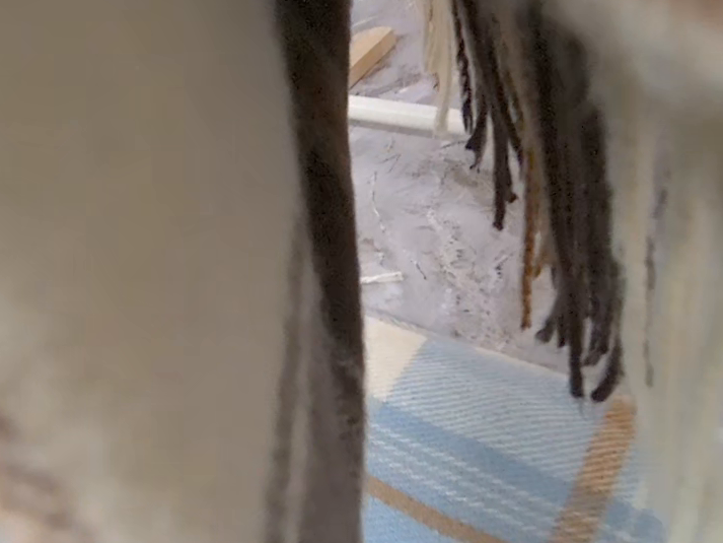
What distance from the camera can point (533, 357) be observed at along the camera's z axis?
11.72 inches

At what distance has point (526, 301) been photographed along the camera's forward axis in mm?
319

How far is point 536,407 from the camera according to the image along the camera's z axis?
0.868ft

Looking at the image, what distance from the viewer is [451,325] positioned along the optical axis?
12.63 inches

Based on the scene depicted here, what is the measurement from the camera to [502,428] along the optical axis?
260 mm

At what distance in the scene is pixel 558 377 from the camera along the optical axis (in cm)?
27.6

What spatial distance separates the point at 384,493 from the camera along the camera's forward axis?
0.812ft

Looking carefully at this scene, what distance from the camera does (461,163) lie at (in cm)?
41.1
